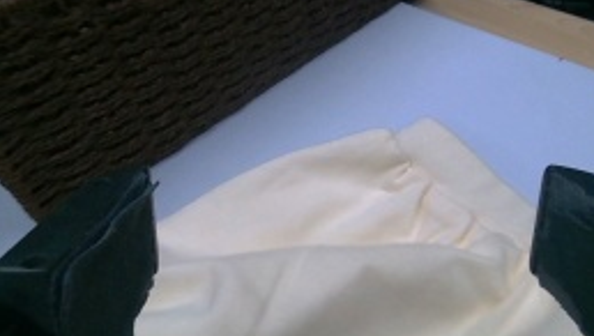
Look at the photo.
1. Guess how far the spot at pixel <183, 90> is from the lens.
11.4in
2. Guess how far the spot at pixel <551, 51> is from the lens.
15.1in
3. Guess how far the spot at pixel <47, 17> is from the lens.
8.4in
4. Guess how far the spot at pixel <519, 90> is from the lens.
12.7in
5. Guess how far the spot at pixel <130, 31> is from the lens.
9.7in
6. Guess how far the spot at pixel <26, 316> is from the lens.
2.5in
